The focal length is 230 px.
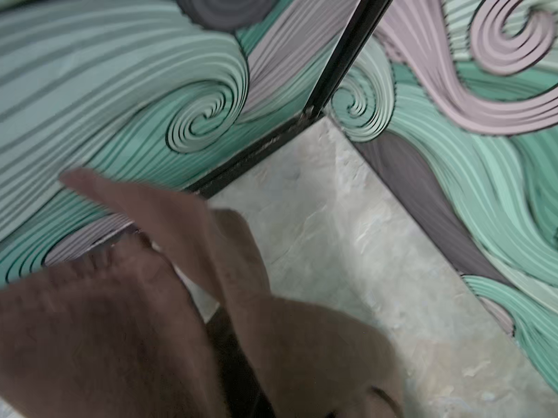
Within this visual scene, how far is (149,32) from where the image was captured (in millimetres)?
169

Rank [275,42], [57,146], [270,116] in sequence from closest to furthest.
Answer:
[57,146] → [275,42] → [270,116]

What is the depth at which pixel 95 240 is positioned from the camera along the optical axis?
12.85 inches

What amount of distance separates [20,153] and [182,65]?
131 mm

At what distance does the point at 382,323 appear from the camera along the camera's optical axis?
14.46 inches

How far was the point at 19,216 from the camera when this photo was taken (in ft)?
0.69

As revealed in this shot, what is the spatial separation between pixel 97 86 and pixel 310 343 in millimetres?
209

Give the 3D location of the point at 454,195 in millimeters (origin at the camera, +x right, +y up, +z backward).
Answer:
(311, 22, -401)

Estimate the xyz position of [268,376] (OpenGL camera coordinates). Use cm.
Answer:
(-0.4, -6.5, -9.7)

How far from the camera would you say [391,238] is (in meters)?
0.42

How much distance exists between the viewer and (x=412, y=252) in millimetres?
429

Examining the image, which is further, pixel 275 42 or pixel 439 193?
pixel 439 193

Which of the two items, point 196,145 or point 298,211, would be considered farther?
point 298,211

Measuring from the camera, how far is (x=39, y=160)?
18.6 centimetres

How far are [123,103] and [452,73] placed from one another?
0.40m

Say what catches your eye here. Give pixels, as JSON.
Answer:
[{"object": "trousers", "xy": [104, 344]}]

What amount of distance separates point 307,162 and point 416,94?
197mm

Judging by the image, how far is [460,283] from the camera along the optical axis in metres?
0.44
